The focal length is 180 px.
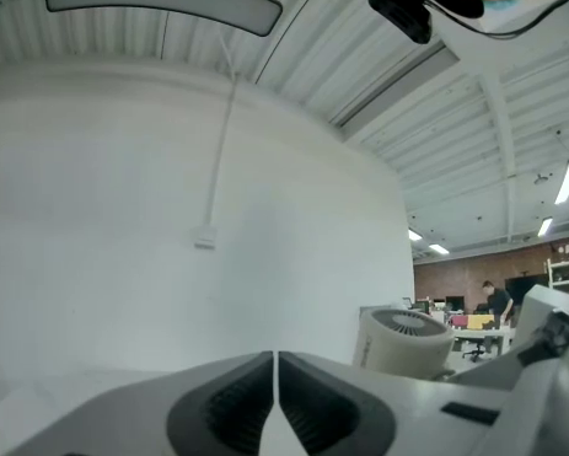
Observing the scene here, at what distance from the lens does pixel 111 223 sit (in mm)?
602

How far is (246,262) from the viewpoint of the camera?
0.847 meters

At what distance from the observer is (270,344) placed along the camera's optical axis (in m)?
0.768

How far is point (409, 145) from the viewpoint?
178.2cm

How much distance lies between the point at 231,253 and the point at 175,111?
880mm

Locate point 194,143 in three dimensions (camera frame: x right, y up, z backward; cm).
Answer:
(-46.4, 46.1, -90.7)

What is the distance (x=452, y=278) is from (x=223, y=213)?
6.656m

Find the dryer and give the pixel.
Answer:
(408, 342)

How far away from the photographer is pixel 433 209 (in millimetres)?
2949

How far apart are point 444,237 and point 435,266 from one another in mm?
1305

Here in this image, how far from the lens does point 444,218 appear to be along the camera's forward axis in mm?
3190

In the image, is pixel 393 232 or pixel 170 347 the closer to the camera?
pixel 170 347

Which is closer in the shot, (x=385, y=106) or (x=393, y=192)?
(x=385, y=106)

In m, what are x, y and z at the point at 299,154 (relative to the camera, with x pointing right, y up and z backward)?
(0.101, 0.512, -1.273)

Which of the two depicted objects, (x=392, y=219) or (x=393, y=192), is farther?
(x=393, y=192)

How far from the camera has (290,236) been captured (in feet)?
3.349

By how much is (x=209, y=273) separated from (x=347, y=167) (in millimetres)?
1367

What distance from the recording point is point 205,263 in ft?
2.469
